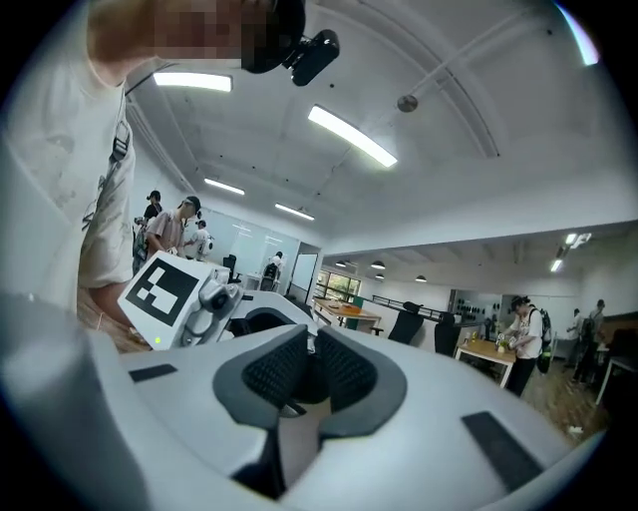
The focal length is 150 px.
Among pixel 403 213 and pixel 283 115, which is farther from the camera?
pixel 403 213

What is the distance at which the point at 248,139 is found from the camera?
268.1 cm

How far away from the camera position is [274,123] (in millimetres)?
2231

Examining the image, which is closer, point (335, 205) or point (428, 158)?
point (428, 158)

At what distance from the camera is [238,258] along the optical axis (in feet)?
15.30

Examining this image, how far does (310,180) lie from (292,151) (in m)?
0.96

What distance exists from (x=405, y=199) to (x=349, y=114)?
1954 millimetres

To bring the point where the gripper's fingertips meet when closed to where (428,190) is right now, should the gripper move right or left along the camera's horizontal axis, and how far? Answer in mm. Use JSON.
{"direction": "right", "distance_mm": 2062}

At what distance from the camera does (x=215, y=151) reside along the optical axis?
3.10m

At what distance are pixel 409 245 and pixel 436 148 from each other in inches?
67.72

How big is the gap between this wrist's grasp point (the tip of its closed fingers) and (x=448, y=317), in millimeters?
2021

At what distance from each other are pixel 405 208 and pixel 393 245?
31.66 inches

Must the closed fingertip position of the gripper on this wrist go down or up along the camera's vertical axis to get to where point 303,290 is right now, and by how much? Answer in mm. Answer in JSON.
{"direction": "down", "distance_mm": 840}

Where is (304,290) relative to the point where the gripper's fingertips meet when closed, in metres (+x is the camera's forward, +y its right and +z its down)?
(3.254, -0.271, 0.826)

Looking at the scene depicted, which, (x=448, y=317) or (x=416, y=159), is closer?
(x=448, y=317)

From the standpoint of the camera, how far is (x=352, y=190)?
3.69 m

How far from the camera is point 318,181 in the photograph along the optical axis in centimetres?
368.2

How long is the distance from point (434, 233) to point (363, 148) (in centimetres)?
172.2

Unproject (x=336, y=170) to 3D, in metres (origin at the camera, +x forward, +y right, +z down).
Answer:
(3.150, 0.447, -1.862)

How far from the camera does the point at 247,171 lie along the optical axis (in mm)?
3780

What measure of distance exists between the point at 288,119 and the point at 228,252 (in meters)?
4.15

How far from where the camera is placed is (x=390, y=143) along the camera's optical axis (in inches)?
80.68

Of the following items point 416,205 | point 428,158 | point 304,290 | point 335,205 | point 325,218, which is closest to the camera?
point 428,158

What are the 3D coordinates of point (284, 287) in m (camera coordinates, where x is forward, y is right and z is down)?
(5.103, -1.118, 1.239)

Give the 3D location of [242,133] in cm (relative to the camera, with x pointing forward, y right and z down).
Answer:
(252.4, -157.5, -253.9)

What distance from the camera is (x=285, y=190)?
4.39 m

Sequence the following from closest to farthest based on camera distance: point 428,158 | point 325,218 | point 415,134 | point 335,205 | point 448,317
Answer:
1. point 448,317
2. point 415,134
3. point 428,158
4. point 335,205
5. point 325,218
